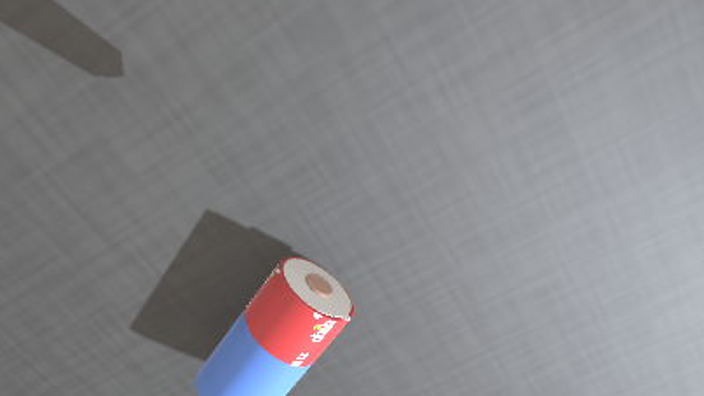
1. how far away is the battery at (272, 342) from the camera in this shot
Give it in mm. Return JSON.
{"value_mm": 176}
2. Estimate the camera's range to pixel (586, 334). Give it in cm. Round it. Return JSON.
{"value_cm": 22}
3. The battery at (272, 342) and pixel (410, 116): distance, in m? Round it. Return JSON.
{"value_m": 0.07}
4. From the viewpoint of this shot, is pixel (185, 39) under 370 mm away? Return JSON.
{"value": true}
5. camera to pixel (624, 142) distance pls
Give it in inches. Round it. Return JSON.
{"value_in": 7}
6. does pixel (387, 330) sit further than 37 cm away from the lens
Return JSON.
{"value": false}
